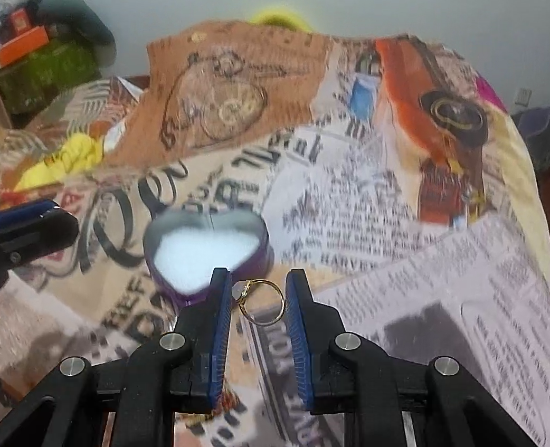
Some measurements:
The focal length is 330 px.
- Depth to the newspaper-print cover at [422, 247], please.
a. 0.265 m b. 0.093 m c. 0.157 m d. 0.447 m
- a.
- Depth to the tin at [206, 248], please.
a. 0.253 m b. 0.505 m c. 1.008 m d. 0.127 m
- a.
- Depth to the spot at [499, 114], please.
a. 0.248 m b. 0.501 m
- b.
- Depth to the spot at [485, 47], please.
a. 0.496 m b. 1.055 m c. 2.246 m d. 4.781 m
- b.
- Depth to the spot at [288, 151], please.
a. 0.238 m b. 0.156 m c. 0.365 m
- c.
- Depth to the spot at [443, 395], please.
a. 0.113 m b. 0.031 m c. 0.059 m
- c.
